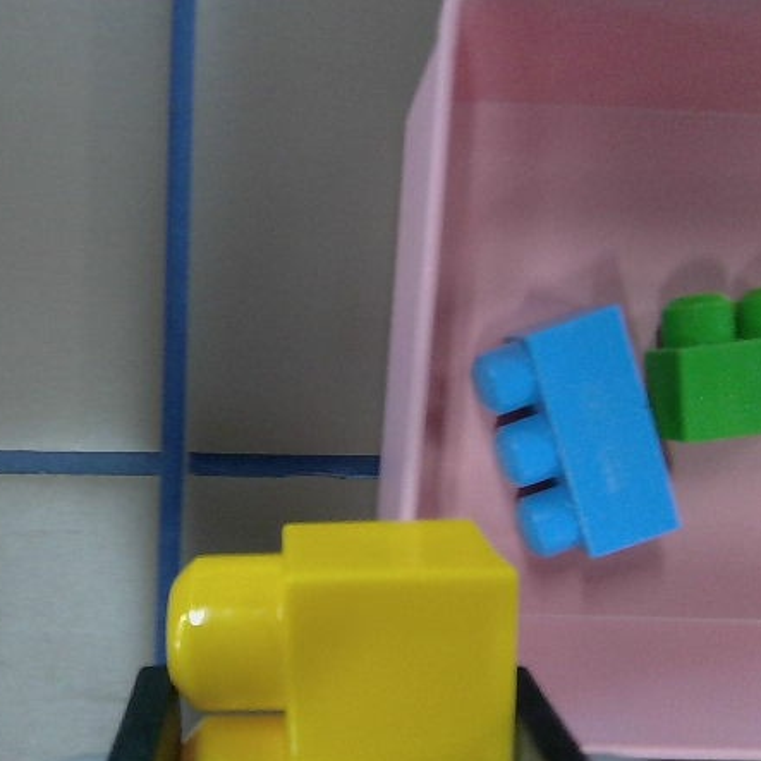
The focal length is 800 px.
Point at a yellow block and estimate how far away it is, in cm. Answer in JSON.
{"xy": [373, 633], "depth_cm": 13.9}
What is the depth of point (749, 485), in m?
0.340
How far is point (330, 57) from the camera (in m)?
0.319
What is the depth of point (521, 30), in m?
0.257
